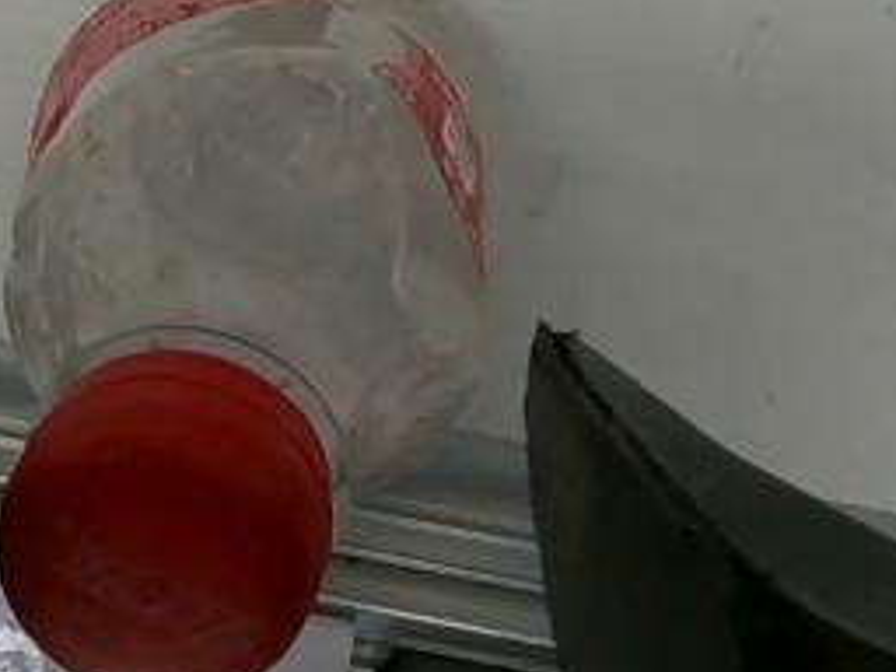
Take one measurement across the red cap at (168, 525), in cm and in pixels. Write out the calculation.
Actual size: about 2.9 cm
Edge pixels: (25, 454), (313, 598)
Size in the image = sqrt((313 - 25)^2 + (598 - 454)^2) = 322 px
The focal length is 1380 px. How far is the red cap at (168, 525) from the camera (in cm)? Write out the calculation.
Depth = focal length * actual size / size in the image = 1380 * 2.9 / 322 = 12.4 cm
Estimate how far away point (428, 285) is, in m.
0.17
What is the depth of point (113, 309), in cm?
15.9
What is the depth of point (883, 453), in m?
0.28
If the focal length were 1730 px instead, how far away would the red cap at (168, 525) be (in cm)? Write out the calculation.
Depth = focal length * actual size / size in the image = 1730 * 2.9 / 322 = 15.6 cm
